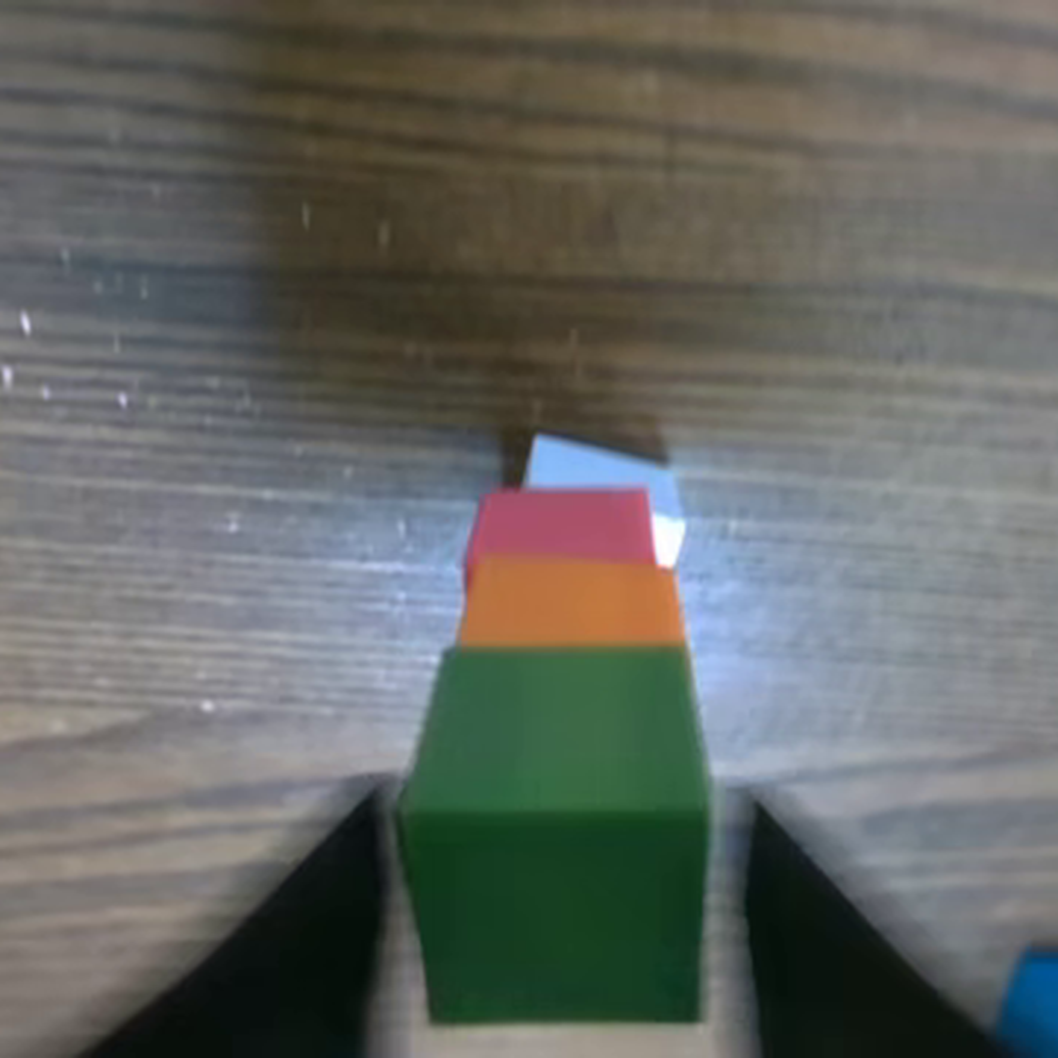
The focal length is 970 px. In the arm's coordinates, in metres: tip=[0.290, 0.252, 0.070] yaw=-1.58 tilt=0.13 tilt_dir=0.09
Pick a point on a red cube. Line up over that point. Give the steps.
Red cube: pixel (562, 536)
Where the gripper would land: (559, 834)
Offset right in the picture: about -0.001 m
Offset up in the picture: about 0.018 m
Picture right, in the arm's axes = (cos(yaw), sin(yaw)) = (cos(-1.58), sin(-1.58)) = (-0.009, -1.000)
Picture up, in the arm's axes = (-sin(yaw), cos(yaw)) = (1.000, -0.009)
Move = offset right * picture right + offset up * picture up = -0.001 * (-0.009, -1.000) + 0.018 * (1.000, -0.009) = (0.018, 0.001) m
Goal = tip + move = (0.290, 0.252) + (0.018, 0.001) = (0.308, 0.253) m
Length of the move = sqrt(0.018^2 + 0.001^2) = 0.018 m
Lined up before moving (within 0.02 m)? 0.018 < 0.02, so yes
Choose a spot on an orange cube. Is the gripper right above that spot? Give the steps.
Orange cube: pixel (568, 603)
Where the gripper would land: (559, 834)
Offset right in the picture: about 0.000 m
Offset up in the picture: about 0.017 m
Picture right, in the arm's axes = (cos(yaw), sin(yaw)) = (cos(-1.58), sin(-1.58)) = (-0.009, -1.000)
Picture up, in the arm's axes = (-sin(yaw), cos(yaw)) = (1.000, -0.009)
Move = offset right * picture right + offset up * picture up = 0.000 * (-0.009, -1.000) + 0.017 * (1.000, -0.009) = (0.017, 0.000) m
Goal = tip + move = (0.290, 0.252) + (0.017, 0.000) = (0.307, 0.252) m
Length of the move = sqrt(0.017^2 + 0.000^2) = 0.017 m
Lined up (within 0.02 m)? 0.017 < 0.02, so yes
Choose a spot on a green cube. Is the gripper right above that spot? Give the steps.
Green cube: pixel (556, 794)
Where the gripper would land: (559, 834)
Offset right in the picture: about 0.000 m
Offset up in the picture: about 0.015 m
Picture right, in the arm's axes = (cos(yaw), sin(yaw)) = (cos(-1.58), sin(-1.58)) = (-0.009, -1.000)
Picture up, in the arm's axes = (-sin(yaw), cos(yaw)) = (1.000, -0.009)
Move = offset right * picture right + offset up * picture up = 0.000 * (-0.009, -1.000) + 0.015 * (1.000, -0.009) = (0.015, 0.000) m
Goal = tip + move = (0.290, 0.252) + (0.015, 0.000) = (0.305, 0.252) m
Length of the move = sqrt(0.015^2 + 0.000^2) = 0.015 m
Lined up (within 0.02 m)? 0.015 < 0.02, so yes
